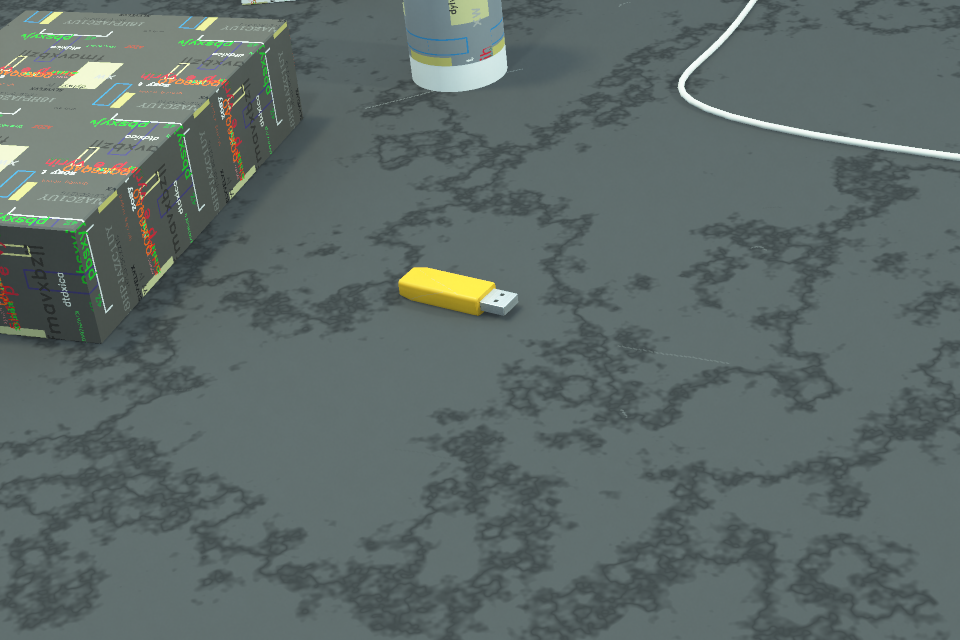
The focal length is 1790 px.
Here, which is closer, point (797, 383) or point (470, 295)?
point (797, 383)

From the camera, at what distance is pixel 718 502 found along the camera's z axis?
637mm

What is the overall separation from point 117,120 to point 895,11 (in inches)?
17.22

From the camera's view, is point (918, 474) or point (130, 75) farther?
point (130, 75)

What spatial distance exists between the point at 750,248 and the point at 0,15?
562 millimetres

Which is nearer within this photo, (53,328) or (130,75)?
(53,328)

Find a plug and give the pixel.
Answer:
(455, 292)

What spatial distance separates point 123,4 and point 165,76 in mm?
271

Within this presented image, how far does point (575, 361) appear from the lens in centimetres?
72.4

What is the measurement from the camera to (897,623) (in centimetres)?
57.5

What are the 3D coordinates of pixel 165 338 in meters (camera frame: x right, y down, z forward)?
(-0.135, 0.008, 0.770)

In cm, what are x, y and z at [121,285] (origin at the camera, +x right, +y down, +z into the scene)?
(-15.7, -1.5, 78.2)

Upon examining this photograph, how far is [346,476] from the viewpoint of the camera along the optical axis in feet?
2.205

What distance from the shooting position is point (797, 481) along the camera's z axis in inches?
25.31

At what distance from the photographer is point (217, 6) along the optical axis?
1.100 meters

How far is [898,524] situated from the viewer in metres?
0.617

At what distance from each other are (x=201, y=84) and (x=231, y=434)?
22.3 cm

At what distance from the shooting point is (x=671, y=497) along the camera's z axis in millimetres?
642
